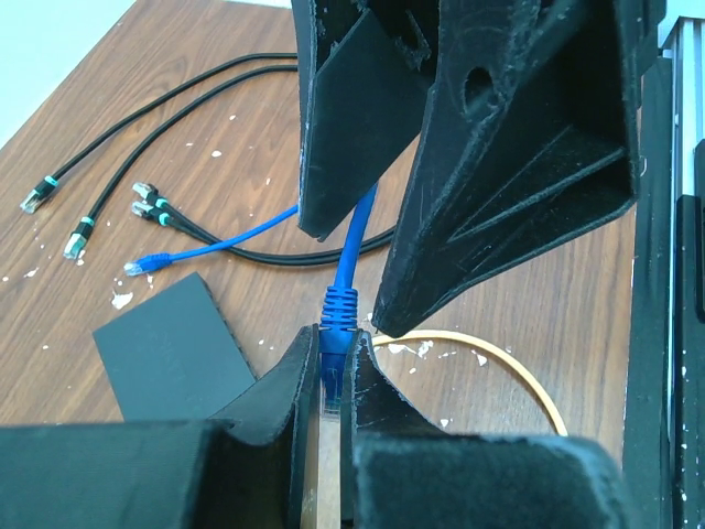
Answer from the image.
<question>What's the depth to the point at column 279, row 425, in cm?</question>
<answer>about 7.1 centimeters</answer>
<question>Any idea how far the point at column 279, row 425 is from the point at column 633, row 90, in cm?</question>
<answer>about 9.1 centimeters</answer>
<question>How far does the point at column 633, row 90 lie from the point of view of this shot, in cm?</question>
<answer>about 8.3 centimeters</answer>
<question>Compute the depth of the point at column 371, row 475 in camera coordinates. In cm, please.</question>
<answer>about 4.1 centimeters</answer>
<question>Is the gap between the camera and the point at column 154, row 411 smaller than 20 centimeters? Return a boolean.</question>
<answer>false</answer>
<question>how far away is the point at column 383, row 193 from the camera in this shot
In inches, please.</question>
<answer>about 17.1 inches</answer>
